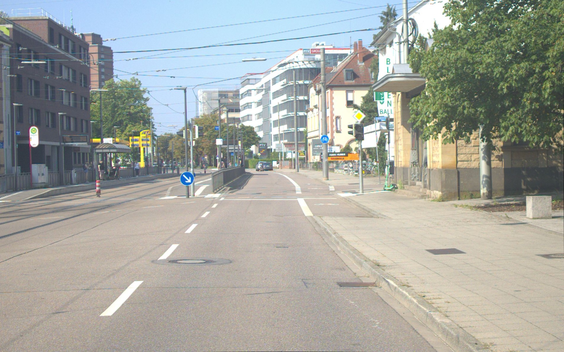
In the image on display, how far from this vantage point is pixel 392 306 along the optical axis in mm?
11043

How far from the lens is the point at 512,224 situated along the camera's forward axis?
71.4ft

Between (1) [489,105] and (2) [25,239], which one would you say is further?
(1) [489,105]

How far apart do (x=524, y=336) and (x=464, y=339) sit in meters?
0.49

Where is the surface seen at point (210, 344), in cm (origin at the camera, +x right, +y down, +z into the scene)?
(-60, 148, 867)

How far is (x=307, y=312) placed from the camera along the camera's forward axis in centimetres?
1069

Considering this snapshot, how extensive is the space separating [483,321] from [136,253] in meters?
9.34

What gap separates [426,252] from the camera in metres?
16.0

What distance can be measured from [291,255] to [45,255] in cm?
428

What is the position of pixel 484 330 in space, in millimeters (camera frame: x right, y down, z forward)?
(1766, 1359, 8681)

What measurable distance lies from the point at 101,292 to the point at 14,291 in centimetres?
118

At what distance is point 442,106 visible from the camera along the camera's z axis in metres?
26.8

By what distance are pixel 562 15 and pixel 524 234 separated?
731 cm

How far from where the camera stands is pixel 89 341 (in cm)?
878

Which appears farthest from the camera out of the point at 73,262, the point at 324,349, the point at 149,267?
the point at 73,262

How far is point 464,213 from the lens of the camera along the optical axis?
25.9 meters

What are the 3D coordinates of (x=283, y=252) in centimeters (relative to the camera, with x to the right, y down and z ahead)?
(7, 139, 1758)

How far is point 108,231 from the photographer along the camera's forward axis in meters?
23.3

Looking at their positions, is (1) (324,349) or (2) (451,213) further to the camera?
(2) (451,213)

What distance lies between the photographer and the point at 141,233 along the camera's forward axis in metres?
22.2

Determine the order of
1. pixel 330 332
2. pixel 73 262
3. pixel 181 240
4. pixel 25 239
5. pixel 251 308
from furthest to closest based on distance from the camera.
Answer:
pixel 25 239
pixel 181 240
pixel 73 262
pixel 251 308
pixel 330 332

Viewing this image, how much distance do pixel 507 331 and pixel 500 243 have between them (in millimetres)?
8900
